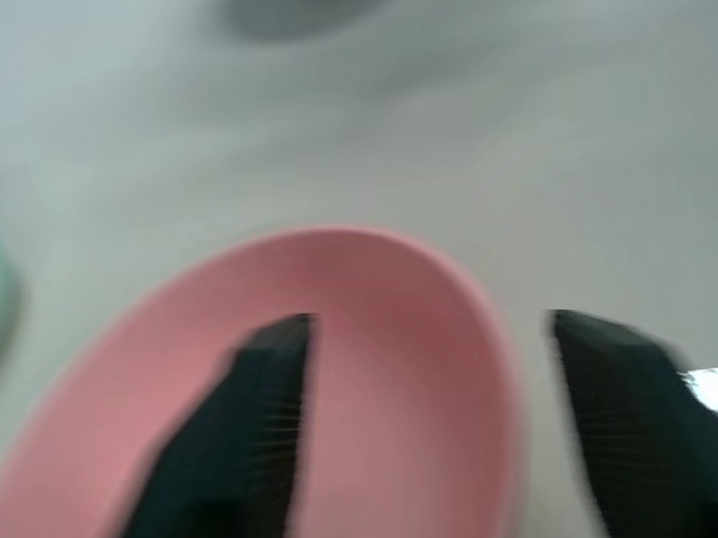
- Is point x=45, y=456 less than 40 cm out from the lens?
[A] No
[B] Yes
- [B] Yes
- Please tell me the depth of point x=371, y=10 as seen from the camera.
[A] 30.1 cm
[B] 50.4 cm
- [A] 30.1 cm
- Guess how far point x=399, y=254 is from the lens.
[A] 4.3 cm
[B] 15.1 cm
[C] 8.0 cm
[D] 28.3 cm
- [B] 15.1 cm
